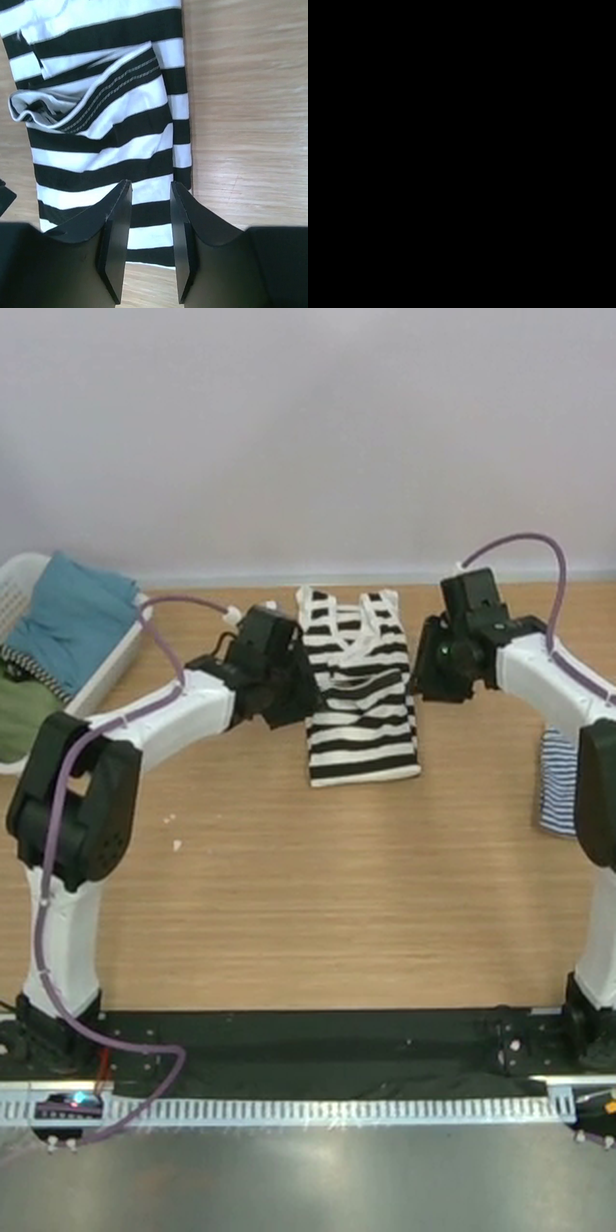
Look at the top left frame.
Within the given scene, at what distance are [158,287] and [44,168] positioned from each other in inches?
6.59

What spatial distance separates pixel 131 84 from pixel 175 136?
5.1cm

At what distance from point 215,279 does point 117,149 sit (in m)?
0.164

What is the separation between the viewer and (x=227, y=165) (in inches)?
8.08

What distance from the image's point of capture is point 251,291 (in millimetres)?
35

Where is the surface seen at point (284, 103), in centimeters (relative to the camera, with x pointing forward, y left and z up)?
(17.8, -9.0, 3.5)

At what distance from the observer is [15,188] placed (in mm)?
300

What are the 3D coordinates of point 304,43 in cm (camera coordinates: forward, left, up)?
(16.4, -9.5, 7.0)

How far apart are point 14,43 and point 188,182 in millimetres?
195

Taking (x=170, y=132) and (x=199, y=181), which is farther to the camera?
(x=199, y=181)

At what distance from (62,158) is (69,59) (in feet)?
0.278

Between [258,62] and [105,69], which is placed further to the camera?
[105,69]

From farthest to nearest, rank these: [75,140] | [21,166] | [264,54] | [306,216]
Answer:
[21,166] → [75,140] → [306,216] → [264,54]

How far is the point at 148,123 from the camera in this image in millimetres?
193

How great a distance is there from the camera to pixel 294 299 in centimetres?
2.9

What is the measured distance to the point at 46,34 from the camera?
21.2 centimetres

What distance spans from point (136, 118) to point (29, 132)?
11.0 centimetres

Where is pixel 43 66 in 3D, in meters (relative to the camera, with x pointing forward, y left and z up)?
(0.222, 0.095, 0.075)

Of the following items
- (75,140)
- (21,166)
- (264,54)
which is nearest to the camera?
(264,54)

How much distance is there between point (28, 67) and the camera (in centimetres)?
23.0

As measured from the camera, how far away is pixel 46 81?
0.221 metres

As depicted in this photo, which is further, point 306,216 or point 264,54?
point 306,216

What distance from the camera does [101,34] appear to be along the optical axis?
0.196 m
